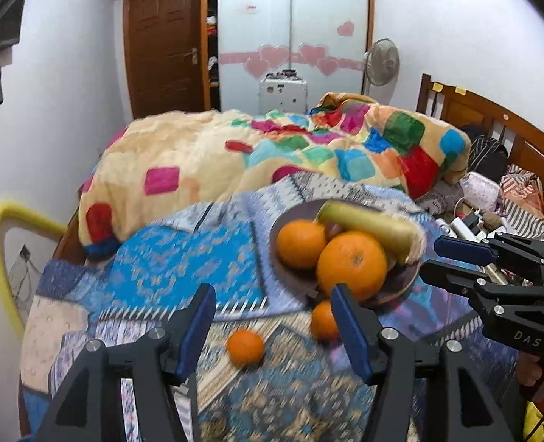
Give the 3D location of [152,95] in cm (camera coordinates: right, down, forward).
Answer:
(-131.4, -139.3, 205.0)

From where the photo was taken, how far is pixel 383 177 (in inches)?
22.65

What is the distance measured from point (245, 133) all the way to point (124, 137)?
0.406m

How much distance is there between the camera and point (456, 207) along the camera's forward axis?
65.6 cm

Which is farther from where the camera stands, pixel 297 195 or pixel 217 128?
pixel 217 128

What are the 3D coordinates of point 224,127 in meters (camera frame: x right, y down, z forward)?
(-0.169, -0.337, 0.777)

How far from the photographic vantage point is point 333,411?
0.139 metres

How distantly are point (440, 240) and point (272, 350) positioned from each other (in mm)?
179

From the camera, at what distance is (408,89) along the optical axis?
4.613ft

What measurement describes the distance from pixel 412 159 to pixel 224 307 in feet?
2.255

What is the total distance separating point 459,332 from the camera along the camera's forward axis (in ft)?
0.585

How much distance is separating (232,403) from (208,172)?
0.475 meters

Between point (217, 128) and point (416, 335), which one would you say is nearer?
point (416, 335)

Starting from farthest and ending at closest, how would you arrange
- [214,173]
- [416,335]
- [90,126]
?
[90,126], [214,173], [416,335]

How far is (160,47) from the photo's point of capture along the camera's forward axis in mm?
1730

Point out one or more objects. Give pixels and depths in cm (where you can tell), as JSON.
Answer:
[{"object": "colourful quilt", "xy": [273, 151], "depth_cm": 56.1}, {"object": "wooden headboard", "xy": [493, 117]}, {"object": "brown bowl", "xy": [292, 272], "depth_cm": 24.6}, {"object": "banana", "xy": [368, 224], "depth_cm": 21.9}]

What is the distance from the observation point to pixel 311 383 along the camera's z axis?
0.163 meters

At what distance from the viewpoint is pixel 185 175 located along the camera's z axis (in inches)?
20.27
